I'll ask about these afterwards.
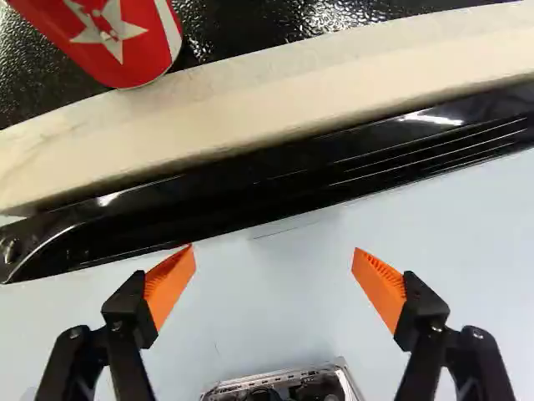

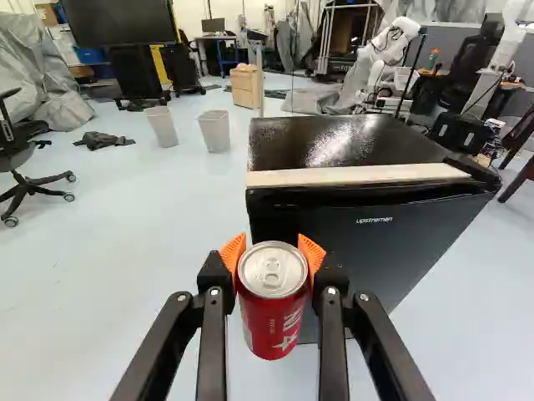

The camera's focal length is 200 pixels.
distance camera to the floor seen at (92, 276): 107.8 cm
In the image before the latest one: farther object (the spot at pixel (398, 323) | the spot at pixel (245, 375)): the spot at pixel (245, 375)
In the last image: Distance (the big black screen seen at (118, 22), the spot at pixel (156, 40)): 51.5 cm
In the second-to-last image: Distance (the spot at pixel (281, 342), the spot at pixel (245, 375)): 19.1 cm
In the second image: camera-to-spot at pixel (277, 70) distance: 676.3 cm
